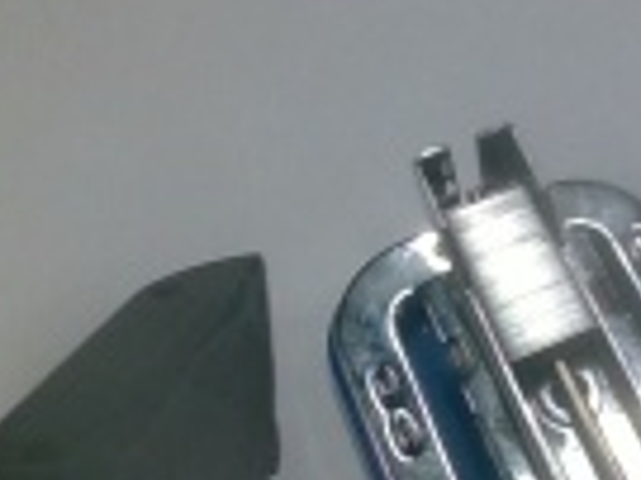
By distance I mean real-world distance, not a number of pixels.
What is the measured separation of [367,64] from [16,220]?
2.76 inches

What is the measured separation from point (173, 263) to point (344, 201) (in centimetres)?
3.1

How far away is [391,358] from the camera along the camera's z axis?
0.151m

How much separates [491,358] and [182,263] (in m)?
0.073

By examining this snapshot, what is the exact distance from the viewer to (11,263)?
19.9cm

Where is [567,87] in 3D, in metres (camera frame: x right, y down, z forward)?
(0.046, -0.029, 0.190)

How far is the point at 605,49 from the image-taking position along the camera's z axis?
0.632ft

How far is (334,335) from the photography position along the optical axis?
160 millimetres

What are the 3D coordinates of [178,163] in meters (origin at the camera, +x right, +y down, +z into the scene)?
(-0.025, -0.014, 0.202)

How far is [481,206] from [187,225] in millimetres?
72

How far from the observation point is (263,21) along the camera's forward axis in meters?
0.217

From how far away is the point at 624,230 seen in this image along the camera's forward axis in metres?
0.151

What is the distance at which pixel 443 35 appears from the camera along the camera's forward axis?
0.204 meters

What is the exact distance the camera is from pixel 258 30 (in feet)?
0.706

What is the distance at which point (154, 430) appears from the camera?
0.074 metres

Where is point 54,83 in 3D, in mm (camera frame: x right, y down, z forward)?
(-50, -31, 220)

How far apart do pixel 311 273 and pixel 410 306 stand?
32mm
